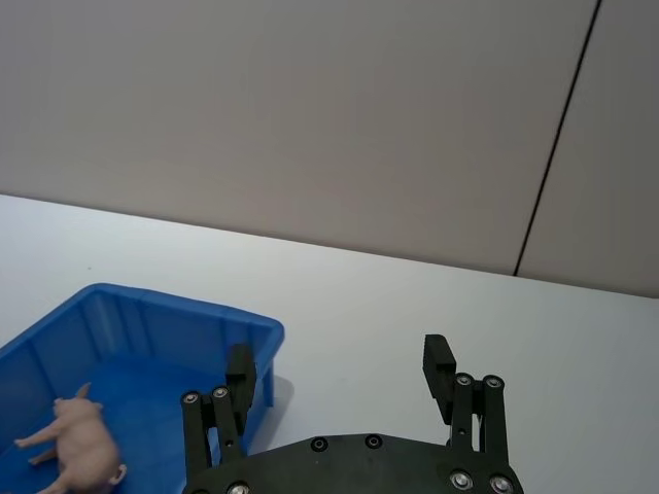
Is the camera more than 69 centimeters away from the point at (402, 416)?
No.
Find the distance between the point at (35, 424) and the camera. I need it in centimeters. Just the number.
29.8
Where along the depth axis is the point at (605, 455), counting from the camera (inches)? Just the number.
11.8
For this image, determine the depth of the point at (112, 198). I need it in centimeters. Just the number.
61.5
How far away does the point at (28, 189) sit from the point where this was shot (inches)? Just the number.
25.6
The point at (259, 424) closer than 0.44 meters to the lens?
Yes.
